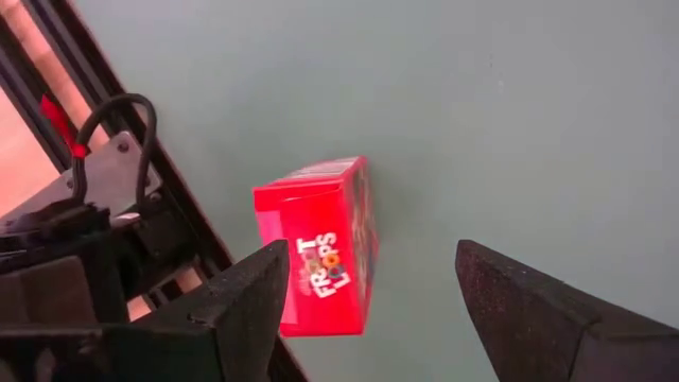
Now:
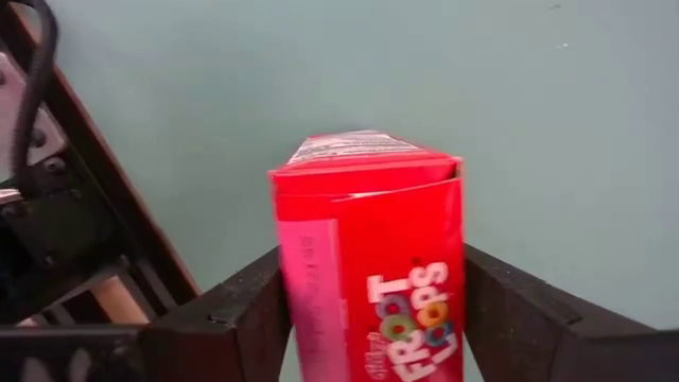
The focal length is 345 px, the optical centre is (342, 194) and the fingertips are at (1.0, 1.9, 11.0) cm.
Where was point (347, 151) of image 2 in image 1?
[302, 176]
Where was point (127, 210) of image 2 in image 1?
[197, 223]
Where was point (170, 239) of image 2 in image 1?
[223, 241]
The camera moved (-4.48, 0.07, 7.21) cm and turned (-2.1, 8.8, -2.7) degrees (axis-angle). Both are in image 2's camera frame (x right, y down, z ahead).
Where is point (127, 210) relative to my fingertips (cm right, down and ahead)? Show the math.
In image 1: (197, 223)
Lens distortion: small
Corrected for the turn = (197, 223) rotated by (2.1, -8.8, 2.7) degrees = (129, 203)
Disparity in y = 203 - 210 = -7 px, too small to triangulate
Depth ≈ 18.4 cm
Right of the camera = (x - centre x) × depth / focal length = (127 - 342) × 18.4 / 345 = -11.5 cm
Down from the camera = (y - centre y) × depth / focal length = (210 - 194) × 18.4 / 345 = 0.9 cm
Offset = (right, down, depth) - fingertips = (-11.5, 0.9, 18.4) - (1.0, 1.9, 11.0) = (-12.5, -1.0, 7.4) cm
Between the fingers? no
